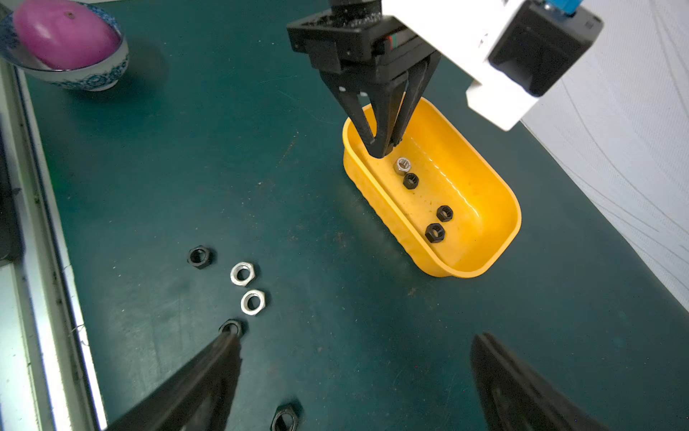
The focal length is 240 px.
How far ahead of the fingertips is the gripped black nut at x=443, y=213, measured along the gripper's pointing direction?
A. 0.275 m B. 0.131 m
A.
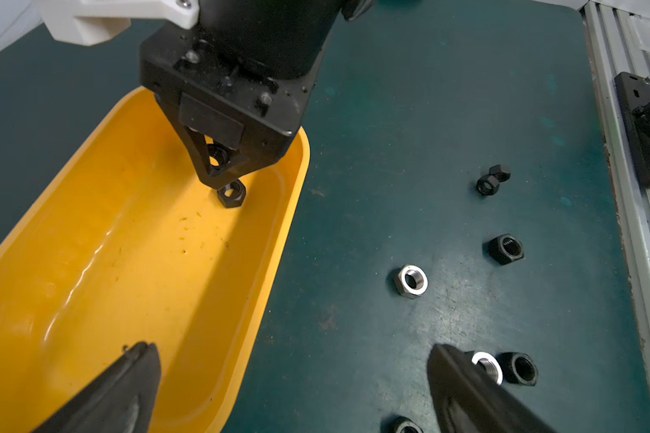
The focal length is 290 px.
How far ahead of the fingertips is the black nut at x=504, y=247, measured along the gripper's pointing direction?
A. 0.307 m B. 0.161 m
B.
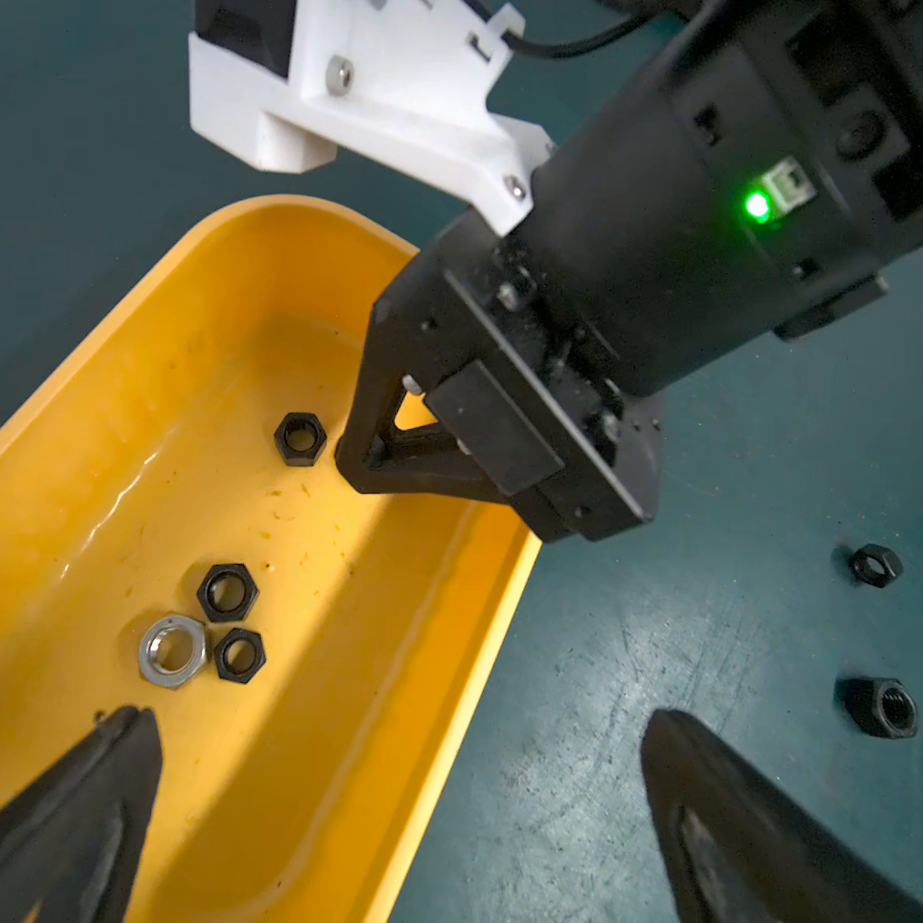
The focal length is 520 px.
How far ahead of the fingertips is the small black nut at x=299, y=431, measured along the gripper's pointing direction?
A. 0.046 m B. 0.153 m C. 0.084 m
B.
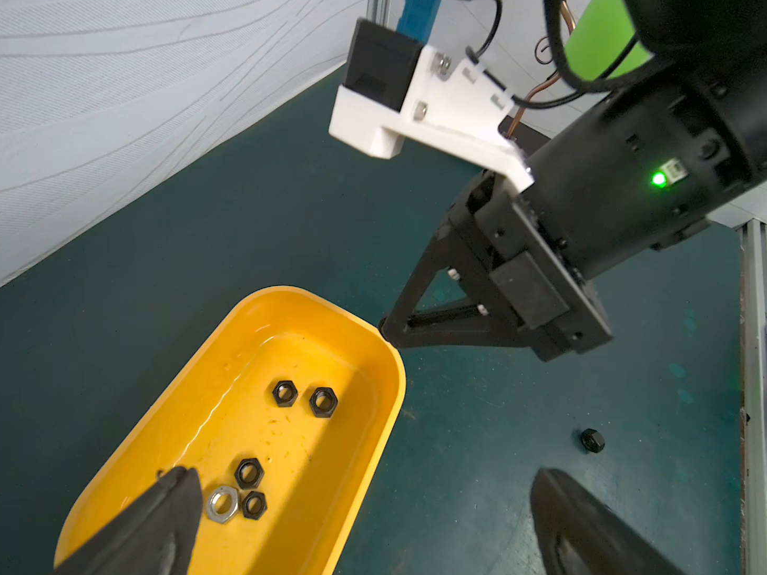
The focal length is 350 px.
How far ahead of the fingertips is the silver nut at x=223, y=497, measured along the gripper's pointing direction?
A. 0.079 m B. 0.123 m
B.
